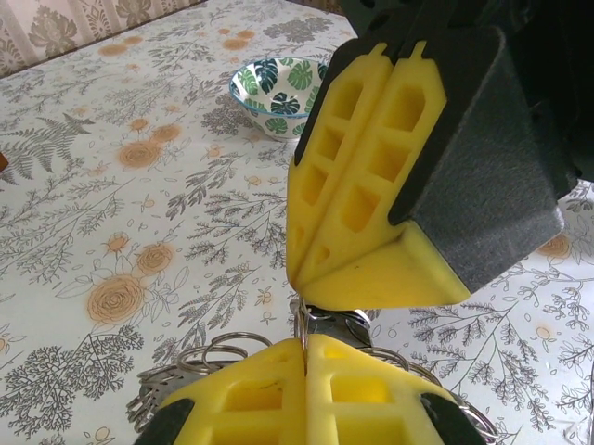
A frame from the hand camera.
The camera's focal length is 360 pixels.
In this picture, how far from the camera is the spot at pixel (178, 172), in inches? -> approx. 14.2 in
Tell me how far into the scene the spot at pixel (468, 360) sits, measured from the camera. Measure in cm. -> approx. 24.5 cm
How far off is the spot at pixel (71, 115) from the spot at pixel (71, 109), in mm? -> approx. 13 mm
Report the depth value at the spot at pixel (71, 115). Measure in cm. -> approx. 42.1 cm
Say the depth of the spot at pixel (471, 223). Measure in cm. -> approx. 7.6 cm
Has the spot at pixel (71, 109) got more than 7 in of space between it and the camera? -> yes
